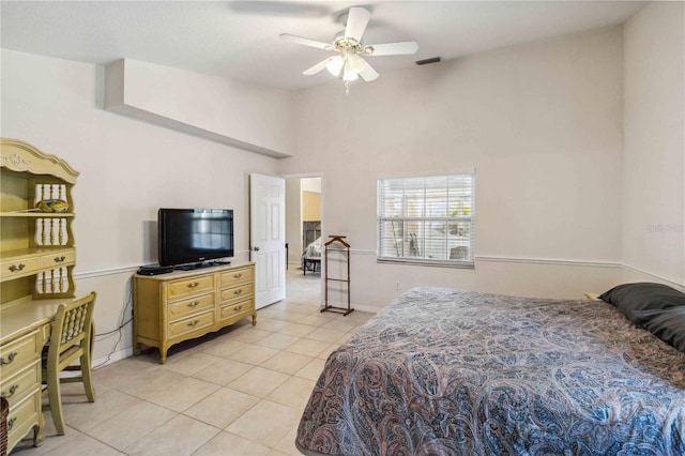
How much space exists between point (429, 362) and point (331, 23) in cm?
293

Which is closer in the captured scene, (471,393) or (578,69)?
(471,393)

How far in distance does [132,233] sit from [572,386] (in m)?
3.78

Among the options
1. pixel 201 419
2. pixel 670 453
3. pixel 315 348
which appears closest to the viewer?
pixel 670 453

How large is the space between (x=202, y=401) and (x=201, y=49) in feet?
10.3

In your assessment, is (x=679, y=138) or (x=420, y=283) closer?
(x=679, y=138)

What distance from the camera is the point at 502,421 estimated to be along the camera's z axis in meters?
1.30

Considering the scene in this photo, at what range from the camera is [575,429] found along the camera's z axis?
3.98 ft

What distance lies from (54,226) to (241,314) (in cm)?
209

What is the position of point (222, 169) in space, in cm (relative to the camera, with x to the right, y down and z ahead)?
(-164, -80, 449)

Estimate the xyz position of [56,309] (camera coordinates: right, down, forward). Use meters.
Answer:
(-1.99, 0.57, 2.28)

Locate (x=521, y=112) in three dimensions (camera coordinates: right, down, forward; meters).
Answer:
(2.12, -1.36, 3.89)

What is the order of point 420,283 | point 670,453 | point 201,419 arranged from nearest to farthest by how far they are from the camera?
point 670,453 → point 201,419 → point 420,283

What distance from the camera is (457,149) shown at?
4.26 meters

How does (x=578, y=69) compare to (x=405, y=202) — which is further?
(x=405, y=202)

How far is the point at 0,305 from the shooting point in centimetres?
225

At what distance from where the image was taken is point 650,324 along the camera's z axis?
1.83 metres

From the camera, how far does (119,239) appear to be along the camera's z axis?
129 inches

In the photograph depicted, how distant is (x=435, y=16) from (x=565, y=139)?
2.02m

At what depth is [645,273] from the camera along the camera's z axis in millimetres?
2906

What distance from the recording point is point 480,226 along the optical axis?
4164mm

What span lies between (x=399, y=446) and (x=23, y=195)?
311cm

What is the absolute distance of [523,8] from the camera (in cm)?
296
